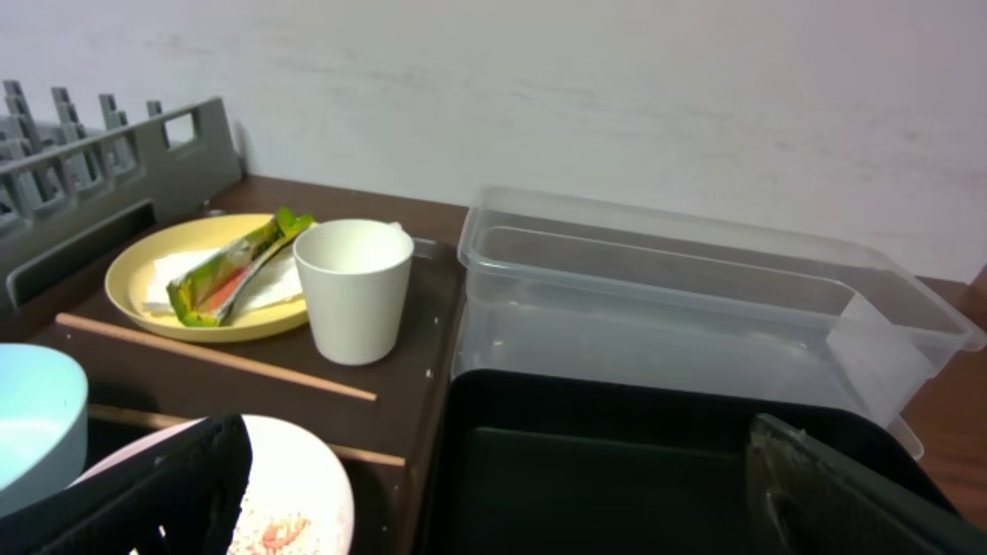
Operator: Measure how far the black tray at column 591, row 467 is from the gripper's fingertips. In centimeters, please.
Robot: 23.0cm in a straight line.
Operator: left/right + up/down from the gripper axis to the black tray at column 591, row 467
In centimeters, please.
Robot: It's 6.1cm to the right and 15.9cm down in the gripper's frame.
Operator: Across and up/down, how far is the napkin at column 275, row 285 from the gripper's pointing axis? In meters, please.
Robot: The alignment correction needed for the napkin at column 275, row 285 in the tool frame is 0.178m to the left and 0.107m down.
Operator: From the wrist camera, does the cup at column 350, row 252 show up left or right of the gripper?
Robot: Going by the photo, left.
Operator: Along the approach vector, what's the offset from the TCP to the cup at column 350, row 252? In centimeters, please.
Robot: Approx. 26.2cm.
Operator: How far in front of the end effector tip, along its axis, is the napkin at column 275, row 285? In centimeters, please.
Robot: Roughly 29.7cm.
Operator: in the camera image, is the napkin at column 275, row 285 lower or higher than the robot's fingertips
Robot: In the camera image, the napkin at column 275, row 285 appears higher than the robot's fingertips.
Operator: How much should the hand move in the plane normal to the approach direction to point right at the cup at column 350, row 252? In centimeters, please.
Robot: The in-plane displacement from the gripper axis to the cup at column 350, row 252 amounts to 10.1cm to the left and 6.3cm down.
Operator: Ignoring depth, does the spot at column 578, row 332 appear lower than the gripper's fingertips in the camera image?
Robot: No.
